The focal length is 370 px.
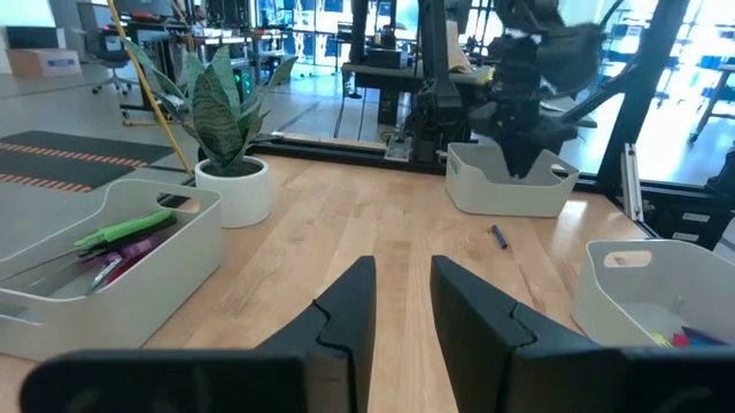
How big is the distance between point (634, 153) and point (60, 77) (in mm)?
6370

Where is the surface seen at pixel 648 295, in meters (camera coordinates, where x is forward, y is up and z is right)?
(0.420, -0.098, 0.317)

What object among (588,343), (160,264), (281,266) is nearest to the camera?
(588,343)

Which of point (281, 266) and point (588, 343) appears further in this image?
point (281, 266)

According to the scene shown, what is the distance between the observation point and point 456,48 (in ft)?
3.883

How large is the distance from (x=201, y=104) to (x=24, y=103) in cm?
535.8

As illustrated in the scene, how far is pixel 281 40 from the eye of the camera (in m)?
4.094

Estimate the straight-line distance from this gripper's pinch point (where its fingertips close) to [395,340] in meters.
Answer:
0.254

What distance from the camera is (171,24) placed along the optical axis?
3.618 metres

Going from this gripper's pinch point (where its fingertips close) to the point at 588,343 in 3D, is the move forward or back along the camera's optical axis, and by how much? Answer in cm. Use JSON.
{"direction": "back", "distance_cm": 4.9}

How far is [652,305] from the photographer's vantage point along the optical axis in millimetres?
416

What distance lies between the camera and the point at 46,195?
2.322 metres

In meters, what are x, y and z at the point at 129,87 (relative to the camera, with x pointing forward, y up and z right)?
(4.728, 1.571, -3.098)

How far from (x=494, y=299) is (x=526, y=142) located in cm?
54.1

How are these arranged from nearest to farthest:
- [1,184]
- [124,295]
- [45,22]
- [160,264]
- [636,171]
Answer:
1. [124,295]
2. [160,264]
3. [636,171]
4. [1,184]
5. [45,22]

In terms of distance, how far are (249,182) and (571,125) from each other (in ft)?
1.463

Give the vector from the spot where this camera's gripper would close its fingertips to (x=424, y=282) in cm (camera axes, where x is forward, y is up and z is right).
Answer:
(31.6, -6.4, 5.2)

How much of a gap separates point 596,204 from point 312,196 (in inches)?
20.08

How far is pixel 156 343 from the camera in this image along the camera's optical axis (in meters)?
0.315

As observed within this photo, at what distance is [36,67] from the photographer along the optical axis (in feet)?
14.997

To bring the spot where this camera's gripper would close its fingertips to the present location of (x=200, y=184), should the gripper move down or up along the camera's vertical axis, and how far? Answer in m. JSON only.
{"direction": "up", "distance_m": 0.052}

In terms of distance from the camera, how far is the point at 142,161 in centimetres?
295.3

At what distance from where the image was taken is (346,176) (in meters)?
0.707

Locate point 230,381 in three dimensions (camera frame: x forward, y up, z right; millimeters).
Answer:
(36, -17, -13)

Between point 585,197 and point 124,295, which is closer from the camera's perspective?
point 124,295

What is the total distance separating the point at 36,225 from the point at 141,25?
2.453 metres

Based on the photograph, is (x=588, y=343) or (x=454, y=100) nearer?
(x=588, y=343)
